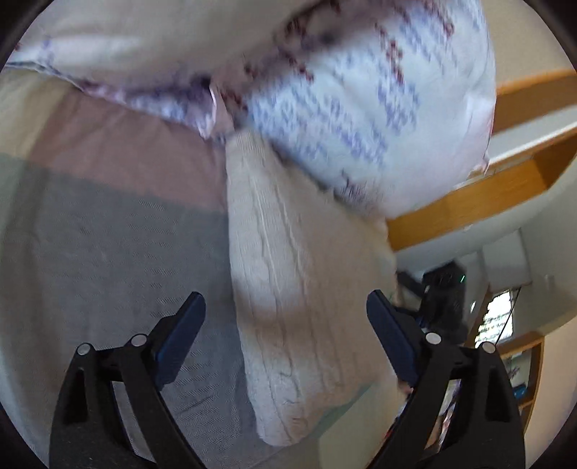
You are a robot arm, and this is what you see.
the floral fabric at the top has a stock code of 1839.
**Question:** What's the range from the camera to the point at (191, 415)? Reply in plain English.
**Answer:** The camera sees the point at (191, 415) at a depth of 82mm.

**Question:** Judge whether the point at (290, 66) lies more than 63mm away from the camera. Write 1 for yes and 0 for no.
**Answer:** 1

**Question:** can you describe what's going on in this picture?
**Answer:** a wrist-style camera looks past two black gripper fingers at a bunched cream cloth lying on a greyish fabric surface. behind it are white fabrics with a blue and reddish-brown floral pattern, like bedding. on the right there are wooden shelf-like structures, pale walls and a bright window.

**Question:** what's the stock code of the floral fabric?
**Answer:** 1839

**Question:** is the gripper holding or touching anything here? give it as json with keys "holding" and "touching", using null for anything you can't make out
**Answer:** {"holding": null, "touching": "cream fabric"}

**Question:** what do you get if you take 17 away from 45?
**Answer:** 28

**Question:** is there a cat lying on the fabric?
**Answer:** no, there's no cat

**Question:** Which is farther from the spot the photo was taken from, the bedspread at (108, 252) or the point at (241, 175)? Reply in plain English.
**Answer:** Of the bedspread at (108, 252) and the point at (241, 175), the more remote from the camera is the point at (241, 175).

